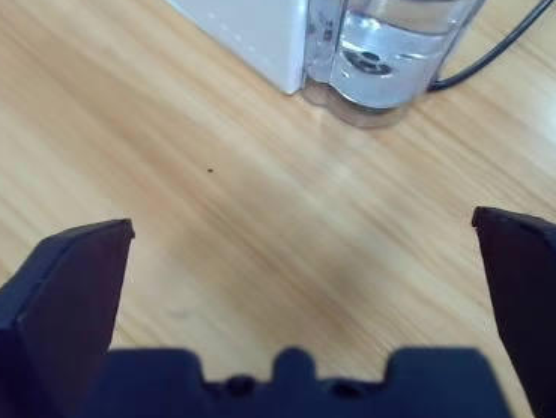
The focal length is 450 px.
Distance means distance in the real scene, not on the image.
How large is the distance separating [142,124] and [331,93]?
0.124 m

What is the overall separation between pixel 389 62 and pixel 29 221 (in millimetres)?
229

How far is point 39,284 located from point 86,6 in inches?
12.15

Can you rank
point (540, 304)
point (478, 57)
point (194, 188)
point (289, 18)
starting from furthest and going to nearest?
point (478, 57) → point (194, 188) → point (289, 18) → point (540, 304)

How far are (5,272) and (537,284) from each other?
0.275m

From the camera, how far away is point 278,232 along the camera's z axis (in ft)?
0.898

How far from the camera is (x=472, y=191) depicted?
0.933 ft

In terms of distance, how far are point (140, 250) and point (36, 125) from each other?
0.363 ft

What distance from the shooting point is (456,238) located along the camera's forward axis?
0.274 meters

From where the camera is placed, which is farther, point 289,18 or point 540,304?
point 289,18

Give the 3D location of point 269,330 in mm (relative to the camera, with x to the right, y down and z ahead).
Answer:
(-5, 70, 253)

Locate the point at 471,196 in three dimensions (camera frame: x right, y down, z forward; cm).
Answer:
(12.4, -0.8, 28.4)

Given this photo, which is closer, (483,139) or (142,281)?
(142,281)

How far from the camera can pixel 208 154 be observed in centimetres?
29.1

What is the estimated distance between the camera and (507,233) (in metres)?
0.102

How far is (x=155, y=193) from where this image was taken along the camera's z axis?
282mm

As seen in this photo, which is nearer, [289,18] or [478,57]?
[289,18]

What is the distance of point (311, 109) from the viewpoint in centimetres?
30.4

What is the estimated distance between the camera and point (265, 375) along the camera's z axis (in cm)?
24.5

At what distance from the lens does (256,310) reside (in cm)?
25.7

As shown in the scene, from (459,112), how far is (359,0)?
5.06 inches

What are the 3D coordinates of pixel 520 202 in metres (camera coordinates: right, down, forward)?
(0.155, -0.004, 0.282)

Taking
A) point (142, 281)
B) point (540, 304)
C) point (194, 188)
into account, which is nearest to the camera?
point (540, 304)
